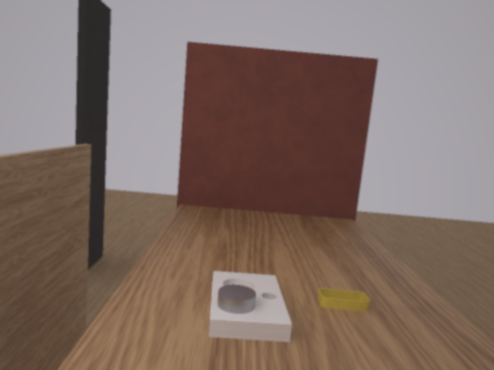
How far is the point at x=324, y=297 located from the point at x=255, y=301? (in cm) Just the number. 14.1
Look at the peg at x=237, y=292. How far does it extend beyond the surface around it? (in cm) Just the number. 1.9
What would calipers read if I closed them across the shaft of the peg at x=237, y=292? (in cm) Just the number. 5.4
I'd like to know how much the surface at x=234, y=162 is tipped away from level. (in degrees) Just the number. 90
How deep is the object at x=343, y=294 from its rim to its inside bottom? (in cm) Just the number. 1.5
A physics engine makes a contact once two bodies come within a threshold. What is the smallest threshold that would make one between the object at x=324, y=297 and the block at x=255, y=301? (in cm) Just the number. 6.9
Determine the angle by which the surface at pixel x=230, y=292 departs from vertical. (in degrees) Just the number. 90
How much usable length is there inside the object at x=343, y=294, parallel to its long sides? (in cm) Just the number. 7.5
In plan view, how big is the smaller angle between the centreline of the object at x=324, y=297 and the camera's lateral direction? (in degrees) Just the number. 0
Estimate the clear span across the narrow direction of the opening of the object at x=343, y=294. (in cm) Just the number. 3.7
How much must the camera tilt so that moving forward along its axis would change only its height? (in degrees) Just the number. 82
